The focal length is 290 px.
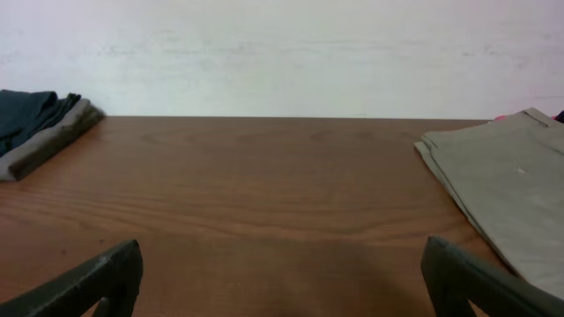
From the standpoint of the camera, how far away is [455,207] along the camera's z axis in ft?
1.164

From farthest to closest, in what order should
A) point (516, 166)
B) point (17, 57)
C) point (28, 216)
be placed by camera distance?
point (17, 57), point (516, 166), point (28, 216)

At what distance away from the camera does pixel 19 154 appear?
0.443 meters

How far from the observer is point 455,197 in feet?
1.176

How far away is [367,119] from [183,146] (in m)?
0.368

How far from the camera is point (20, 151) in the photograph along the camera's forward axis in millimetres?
450

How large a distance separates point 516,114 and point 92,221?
67.9 cm

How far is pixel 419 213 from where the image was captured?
347mm

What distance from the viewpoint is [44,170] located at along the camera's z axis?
458 millimetres

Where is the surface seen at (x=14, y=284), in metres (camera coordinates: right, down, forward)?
(-0.258, 0.124, 0.277)

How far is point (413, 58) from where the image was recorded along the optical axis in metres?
0.507

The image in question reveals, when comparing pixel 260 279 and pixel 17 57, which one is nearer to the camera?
pixel 260 279

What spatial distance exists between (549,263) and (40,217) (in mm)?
560

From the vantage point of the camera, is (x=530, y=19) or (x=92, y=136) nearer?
(x=530, y=19)

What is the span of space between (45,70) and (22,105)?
0.106 metres

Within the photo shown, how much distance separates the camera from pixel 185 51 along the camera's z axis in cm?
55.1

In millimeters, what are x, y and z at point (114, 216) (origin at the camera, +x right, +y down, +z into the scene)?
(-209, 74, 359)

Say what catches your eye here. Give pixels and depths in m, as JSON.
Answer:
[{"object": "white wall", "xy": [282, 53], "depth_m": 0.528}]
